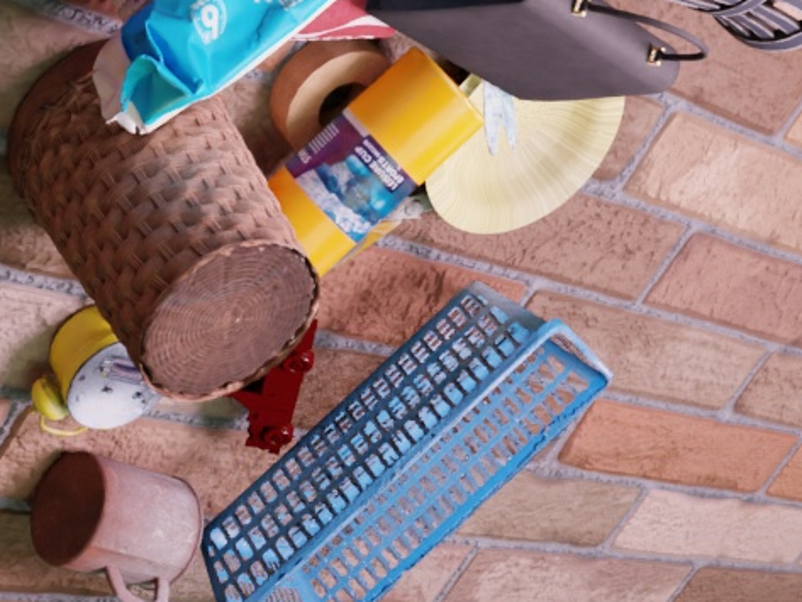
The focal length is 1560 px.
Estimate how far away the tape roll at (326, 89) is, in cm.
112.4
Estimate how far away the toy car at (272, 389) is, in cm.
119.9
